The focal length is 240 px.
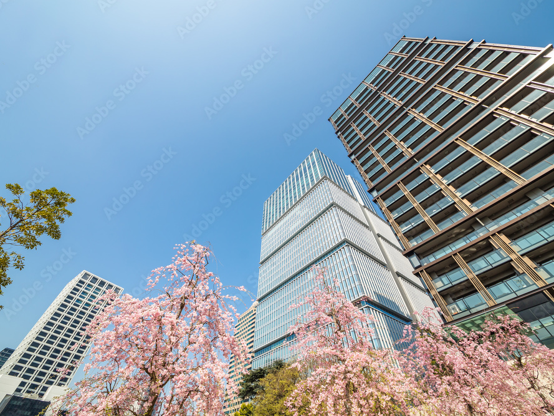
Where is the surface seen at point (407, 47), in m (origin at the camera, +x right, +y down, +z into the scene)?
(28.33, -34.69, 51.76)

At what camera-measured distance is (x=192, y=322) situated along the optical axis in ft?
24.4

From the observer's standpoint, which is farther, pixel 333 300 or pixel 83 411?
pixel 333 300

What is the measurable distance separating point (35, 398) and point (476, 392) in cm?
11146

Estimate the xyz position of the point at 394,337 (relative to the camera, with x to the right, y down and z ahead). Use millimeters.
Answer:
(19867, 21752, 40067)

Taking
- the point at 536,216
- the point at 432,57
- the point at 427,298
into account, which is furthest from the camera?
the point at 427,298

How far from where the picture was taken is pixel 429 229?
25388 mm

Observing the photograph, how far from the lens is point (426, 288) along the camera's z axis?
76.4ft

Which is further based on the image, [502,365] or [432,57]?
[432,57]

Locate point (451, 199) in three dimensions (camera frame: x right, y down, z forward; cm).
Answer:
(1784, -80, 2433)

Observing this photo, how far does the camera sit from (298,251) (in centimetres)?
6461

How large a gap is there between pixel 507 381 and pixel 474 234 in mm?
13448

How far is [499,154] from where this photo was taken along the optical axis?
75.3 feet

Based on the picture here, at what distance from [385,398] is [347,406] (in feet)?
4.85

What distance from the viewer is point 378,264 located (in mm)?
56328

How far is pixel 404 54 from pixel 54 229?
6365 centimetres

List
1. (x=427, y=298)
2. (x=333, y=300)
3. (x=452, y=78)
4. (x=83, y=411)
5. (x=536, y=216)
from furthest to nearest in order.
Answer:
(x=427, y=298), (x=452, y=78), (x=536, y=216), (x=333, y=300), (x=83, y=411)

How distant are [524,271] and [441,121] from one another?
2105 cm

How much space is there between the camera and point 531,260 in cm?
1839

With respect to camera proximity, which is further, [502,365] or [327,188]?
[327,188]

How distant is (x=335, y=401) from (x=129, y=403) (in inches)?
282

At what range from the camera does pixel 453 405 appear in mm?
10692

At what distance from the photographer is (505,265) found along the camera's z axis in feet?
63.1
